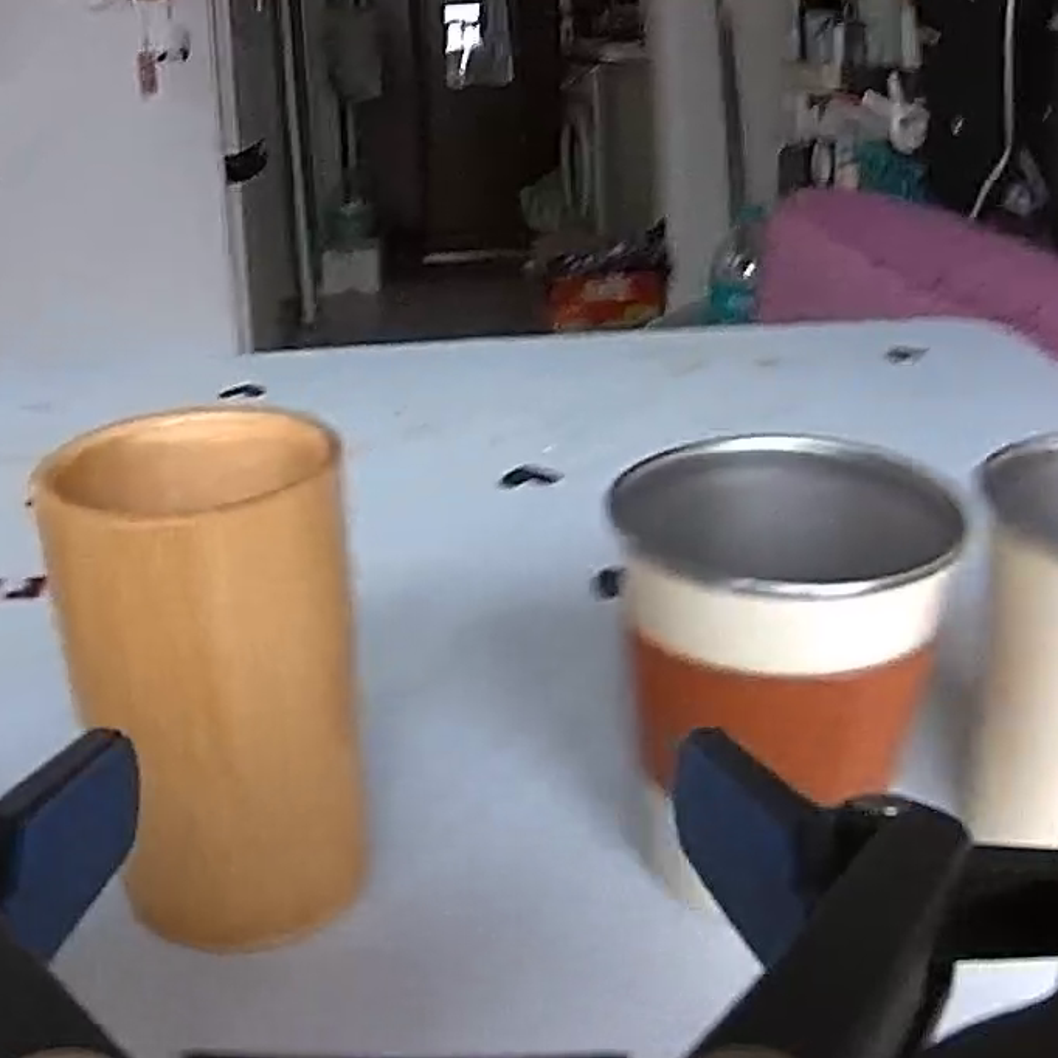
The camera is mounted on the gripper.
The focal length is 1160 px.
Question: What's the grasp width for the tall wooden cup @ <214, 675>? Tell me briefly.
Answer: About 0.064 metres, judging by the image.

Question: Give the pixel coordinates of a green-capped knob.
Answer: I can't tell, because I don't see any green-capped knob.

Question: Locate an orange sleeve with one point.
Answer: <805, 720>

